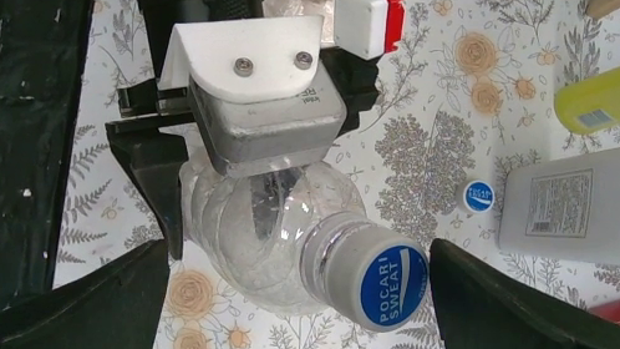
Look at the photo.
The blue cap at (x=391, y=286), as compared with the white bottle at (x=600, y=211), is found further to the left in the image.
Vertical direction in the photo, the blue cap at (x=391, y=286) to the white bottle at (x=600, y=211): up.
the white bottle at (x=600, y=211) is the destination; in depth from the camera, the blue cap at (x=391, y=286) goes farther
